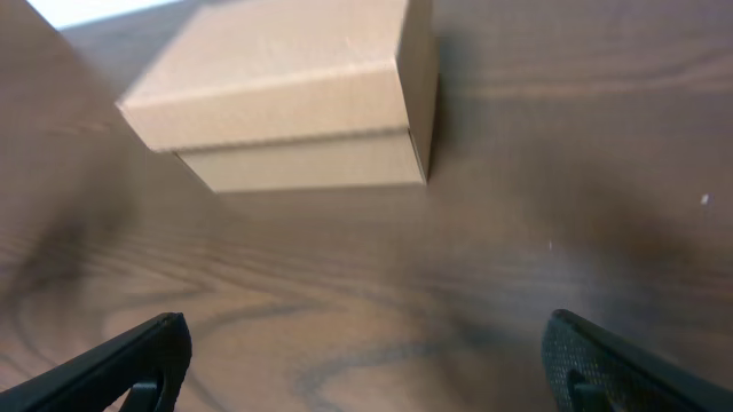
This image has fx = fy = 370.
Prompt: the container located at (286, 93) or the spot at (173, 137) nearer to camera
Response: the container located at (286, 93)

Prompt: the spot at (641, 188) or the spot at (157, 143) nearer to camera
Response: the spot at (641, 188)

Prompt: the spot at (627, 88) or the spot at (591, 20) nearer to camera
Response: the spot at (627, 88)

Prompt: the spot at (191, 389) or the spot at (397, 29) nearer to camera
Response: the spot at (397, 29)

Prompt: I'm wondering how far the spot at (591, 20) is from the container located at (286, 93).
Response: 0.276 m

